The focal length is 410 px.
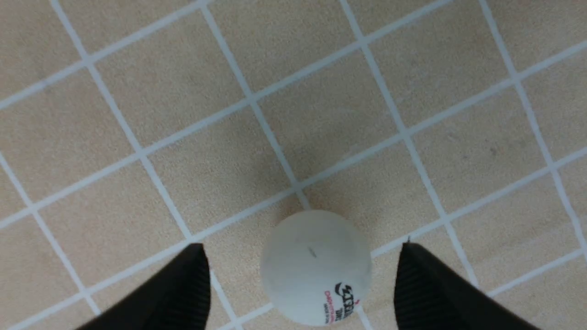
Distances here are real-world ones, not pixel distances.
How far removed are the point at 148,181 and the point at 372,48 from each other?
0.100 meters

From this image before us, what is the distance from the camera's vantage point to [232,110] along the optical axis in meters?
0.159

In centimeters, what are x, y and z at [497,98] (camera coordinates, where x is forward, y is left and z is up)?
(16.3, -7.9, 2.8)

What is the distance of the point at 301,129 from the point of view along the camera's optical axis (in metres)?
0.161

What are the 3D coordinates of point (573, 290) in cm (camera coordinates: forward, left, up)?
(17.6, -11.8, -5.1)

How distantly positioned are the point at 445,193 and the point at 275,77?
8.2cm

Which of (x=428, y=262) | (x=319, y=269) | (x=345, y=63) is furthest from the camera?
(x=345, y=63)

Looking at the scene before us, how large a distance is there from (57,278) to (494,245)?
6.96 inches

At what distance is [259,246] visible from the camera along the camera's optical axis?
16.7cm

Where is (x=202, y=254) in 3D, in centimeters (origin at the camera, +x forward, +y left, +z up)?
(10.6, 2.4, -2.2)

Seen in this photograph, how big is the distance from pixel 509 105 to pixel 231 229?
0.120 metres

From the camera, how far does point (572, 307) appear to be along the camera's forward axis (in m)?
0.177

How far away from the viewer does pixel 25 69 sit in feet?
0.505

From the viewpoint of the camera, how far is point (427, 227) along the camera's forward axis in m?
0.169

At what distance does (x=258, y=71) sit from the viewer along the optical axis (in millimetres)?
157

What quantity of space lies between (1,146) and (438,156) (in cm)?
16.8

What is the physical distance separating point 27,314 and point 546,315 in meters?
0.215

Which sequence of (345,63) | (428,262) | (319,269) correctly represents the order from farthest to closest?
(345,63) → (319,269) → (428,262)

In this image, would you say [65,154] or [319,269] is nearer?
[319,269]

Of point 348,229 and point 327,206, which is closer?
point 348,229

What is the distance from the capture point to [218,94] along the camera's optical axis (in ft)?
0.518

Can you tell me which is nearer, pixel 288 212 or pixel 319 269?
pixel 319 269

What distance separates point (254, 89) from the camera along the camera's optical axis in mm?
158
